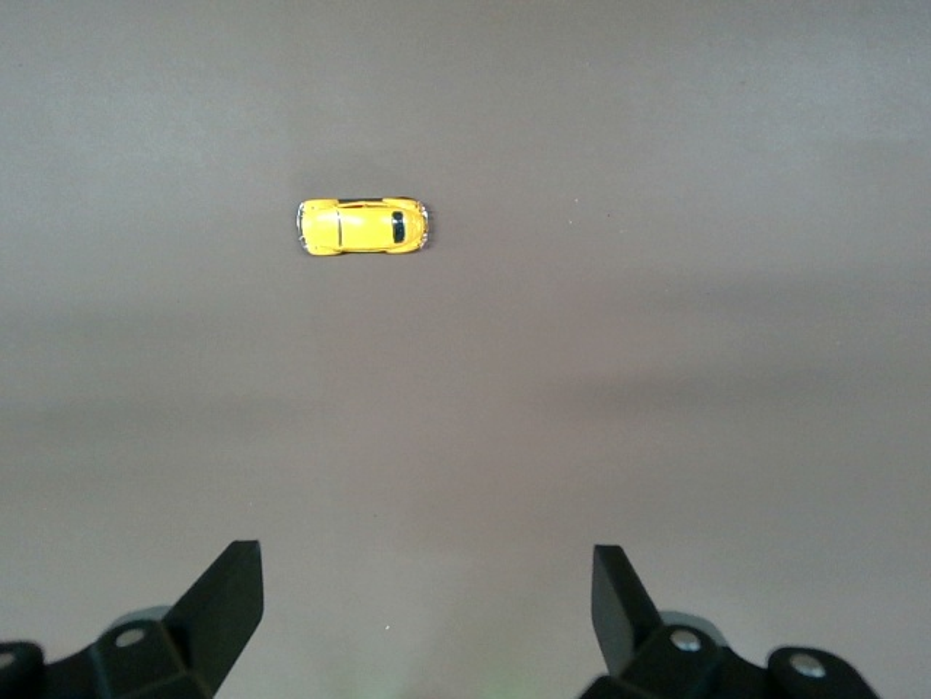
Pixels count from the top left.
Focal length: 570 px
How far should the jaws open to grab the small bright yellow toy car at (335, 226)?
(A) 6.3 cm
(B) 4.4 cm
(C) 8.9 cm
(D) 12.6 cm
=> B
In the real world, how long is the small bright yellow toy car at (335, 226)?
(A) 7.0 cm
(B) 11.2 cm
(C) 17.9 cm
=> B
